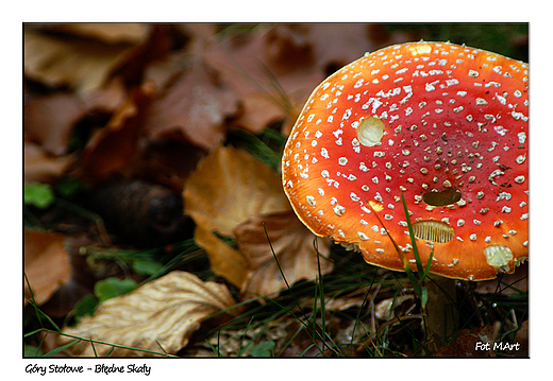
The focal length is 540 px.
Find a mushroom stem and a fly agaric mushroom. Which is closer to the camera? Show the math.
Mushroom stem: pixel (440, 310), depth ≈ 26.0 cm
Fly agaric mushroom: pixel (418, 156), depth ≈ 23.0 cm
Depths: 23.0 < 26.0
Closer to the camera: fly agaric mushroom
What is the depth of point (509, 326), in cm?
25.7
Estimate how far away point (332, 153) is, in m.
0.23
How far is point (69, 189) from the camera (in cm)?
36.5
